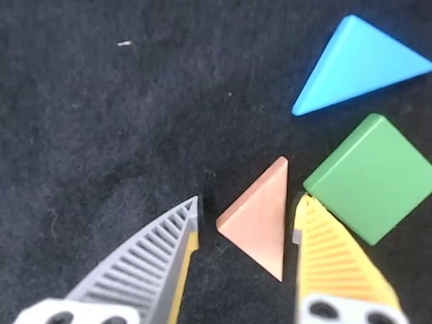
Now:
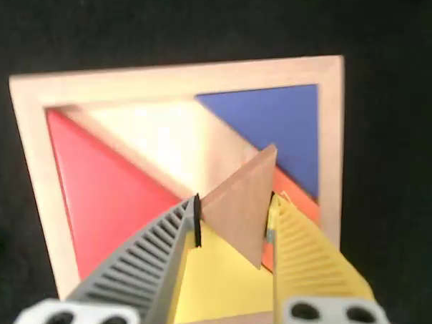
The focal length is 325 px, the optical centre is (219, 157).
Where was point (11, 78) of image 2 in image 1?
out of view
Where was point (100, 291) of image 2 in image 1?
on the gripper
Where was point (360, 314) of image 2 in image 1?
on the gripper
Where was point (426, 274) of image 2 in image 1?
out of view
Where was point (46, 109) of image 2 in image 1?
out of view
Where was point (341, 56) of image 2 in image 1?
out of view
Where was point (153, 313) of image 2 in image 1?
on the gripper
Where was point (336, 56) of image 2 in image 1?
out of view
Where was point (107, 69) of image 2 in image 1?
out of view
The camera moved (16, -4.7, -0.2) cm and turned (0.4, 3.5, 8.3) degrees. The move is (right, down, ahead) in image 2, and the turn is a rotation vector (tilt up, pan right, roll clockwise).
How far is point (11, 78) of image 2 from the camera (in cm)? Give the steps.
Match in image 1: out of view, so can't triangulate
Depth by eye: about 11.7 cm
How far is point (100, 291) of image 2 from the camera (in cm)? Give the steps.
Match in image 1: it moves with the camera, so can't triangulate
Depth by eye: about 8.1 cm
